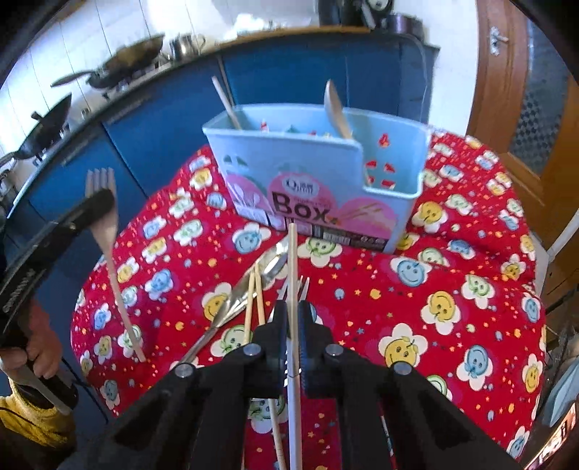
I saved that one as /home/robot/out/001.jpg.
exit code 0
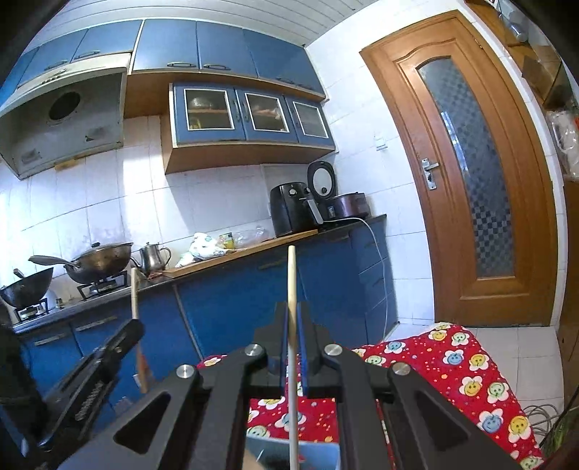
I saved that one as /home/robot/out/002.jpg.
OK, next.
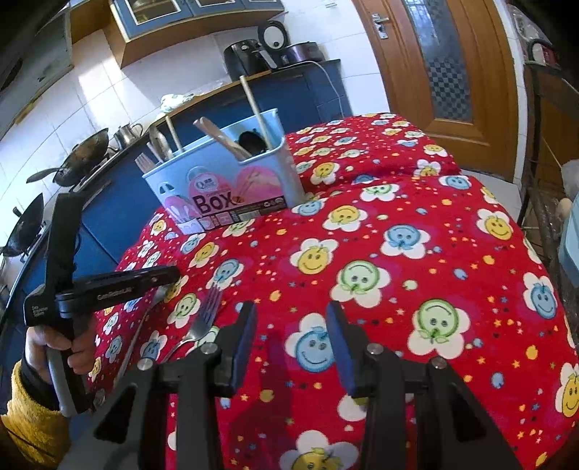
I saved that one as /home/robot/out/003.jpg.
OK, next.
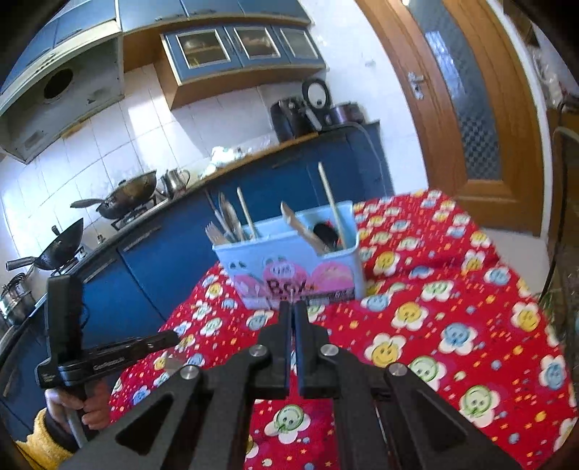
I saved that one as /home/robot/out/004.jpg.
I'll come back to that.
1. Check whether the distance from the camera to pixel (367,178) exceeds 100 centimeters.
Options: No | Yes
Yes
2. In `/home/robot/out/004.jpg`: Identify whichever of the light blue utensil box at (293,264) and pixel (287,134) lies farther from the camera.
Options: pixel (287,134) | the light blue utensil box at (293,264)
pixel (287,134)
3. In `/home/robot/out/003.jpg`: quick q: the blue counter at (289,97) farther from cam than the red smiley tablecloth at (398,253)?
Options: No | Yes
Yes
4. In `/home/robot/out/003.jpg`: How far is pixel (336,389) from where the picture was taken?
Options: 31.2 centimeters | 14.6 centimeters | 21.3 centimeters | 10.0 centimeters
10.0 centimeters
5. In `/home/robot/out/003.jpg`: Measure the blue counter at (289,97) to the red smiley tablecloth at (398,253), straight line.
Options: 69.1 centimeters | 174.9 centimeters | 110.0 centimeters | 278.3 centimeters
110.0 centimeters
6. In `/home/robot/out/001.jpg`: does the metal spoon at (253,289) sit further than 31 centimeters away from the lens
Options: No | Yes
No
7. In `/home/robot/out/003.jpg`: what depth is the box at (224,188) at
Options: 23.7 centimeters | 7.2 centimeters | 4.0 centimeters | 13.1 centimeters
23.7 centimeters
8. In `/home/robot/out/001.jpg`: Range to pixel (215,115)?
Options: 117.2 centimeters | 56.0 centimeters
56.0 centimeters
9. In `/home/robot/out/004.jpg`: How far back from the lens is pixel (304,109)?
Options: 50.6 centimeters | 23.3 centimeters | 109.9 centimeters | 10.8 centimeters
109.9 centimeters
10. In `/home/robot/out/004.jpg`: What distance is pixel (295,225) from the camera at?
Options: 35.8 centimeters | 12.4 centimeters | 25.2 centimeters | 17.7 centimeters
25.2 centimeters
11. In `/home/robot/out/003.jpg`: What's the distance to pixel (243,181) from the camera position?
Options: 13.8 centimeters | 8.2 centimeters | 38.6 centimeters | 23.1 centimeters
23.1 centimeters
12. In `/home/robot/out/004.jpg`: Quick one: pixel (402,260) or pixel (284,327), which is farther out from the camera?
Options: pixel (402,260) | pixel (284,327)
pixel (402,260)
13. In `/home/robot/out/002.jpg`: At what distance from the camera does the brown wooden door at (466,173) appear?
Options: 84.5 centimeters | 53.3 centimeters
84.5 centimeters
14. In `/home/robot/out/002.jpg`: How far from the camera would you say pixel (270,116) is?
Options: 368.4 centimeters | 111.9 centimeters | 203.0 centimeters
111.9 centimeters
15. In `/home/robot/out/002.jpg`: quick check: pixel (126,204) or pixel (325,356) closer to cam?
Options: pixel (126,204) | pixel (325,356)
pixel (325,356)
